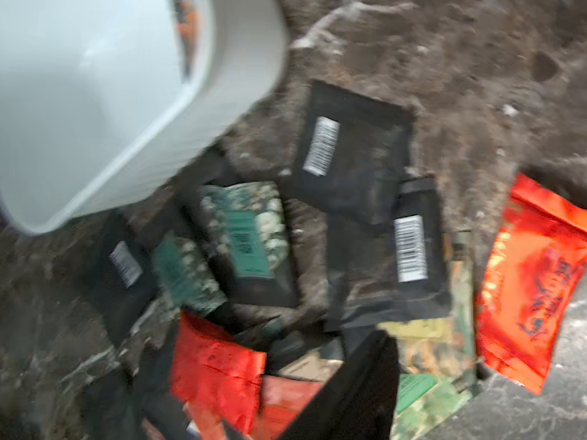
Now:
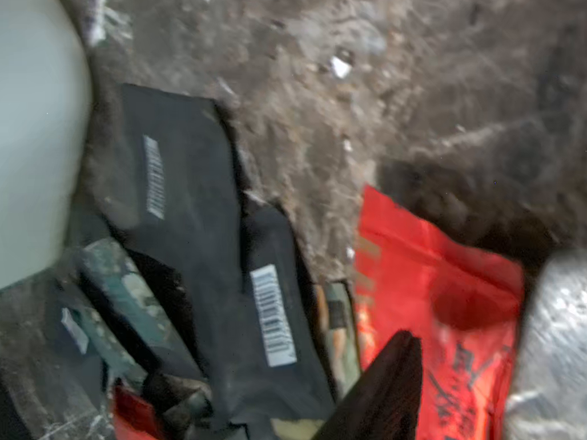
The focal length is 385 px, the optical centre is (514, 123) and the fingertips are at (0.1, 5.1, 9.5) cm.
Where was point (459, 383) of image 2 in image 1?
[556, 282]
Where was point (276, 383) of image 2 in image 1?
[403, 293]
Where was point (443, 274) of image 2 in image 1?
[558, 223]
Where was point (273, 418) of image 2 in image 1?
[386, 322]
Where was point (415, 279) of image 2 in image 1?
[541, 226]
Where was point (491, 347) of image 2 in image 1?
[578, 264]
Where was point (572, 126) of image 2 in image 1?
out of view
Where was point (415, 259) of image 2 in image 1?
[545, 216]
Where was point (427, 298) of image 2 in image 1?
[547, 236]
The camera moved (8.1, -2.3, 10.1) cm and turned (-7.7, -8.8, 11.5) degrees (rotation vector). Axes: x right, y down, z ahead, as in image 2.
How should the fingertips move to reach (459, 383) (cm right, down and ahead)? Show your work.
Match in image 1: (556, 282)
Lens distortion: small
Without the rotation = (556, 282) rotated by (7.7, 8.8, -11.5) degrees = (640, 212)
Shift in x = 640 - 459 = 181 px
Pixels from centre = 640 - 514 = 126 px
Depth = (focal length * move right - pixels from centre * move ahead) / shift = (385 * 8.1 - 126 * 10.1) / 181 = (3118.5 - 1272.6) / 181 = 1845.9 / 181 = 10.2 cm
Right of the camera ~ -1.5 cm
Down from the camera ~ 6.4 cm
Offset = (right, down, depth) - fingertips = (-1.5, 6.4, 10.2) - (0.1, 5.1, 9.5) = (-1.6, 1.3, 0.7) cm
Would closing now pinch that exact spot? maybe
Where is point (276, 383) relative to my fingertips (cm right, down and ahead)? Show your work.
Match in image 1: (403, 293)
Lens distortion: small
Without the rotation = (403, 293) rotated by (7.7, 8.8, -11.5) degrees = (496, 243)
Shift in x = 496 - 276 = 220 px
Pixels from centre = 496 - 514 = -18 px
Depth = (focal length * move right - pixels from centre * move ahead) / shift = (385 * 8.1 - (-18) * 10.1) / 220 = (3118.5 - (-181.8)) / 220 = 3300.3 / 220 = 15.0 cm
Right of the camera ~ -9.3 cm
Down from the camera ~ 9.5 cm
Offset = (right, down, depth) - fingertips = (-9.3, 9.5, 15.0) - (0.1, 5.1, 9.5) = (-9.4, 4.4, 5.5) cm
Would closing now pinch that exact spot? no
